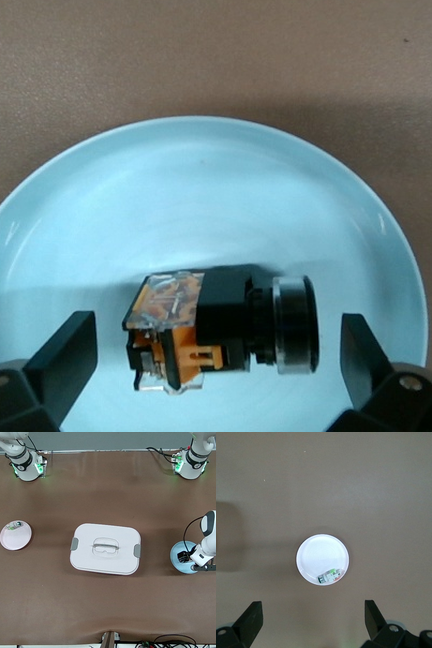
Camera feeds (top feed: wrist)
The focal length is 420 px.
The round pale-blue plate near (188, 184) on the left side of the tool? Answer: yes
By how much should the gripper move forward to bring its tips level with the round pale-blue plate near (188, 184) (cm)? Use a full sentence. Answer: Measured along the approach axis, the fingertips are short of the round pale-blue plate near (188, 184) by 0.7 cm.
